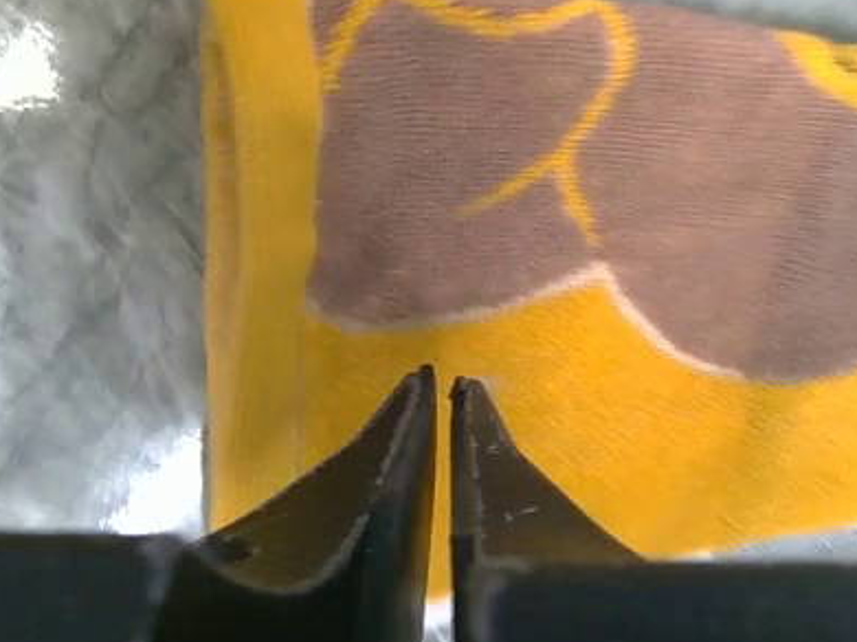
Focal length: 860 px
(1) How far apart sideways are the gripper tips and the brown-and-yellow towel at pixel (772, 282), and in what direction?
Solution: Roughly 70 mm right for the brown-and-yellow towel at pixel (772, 282).
(2) remaining gripper advance to the brown-and-yellow towel at pixel (772, 282)?
Solution: I'd say 41 mm.
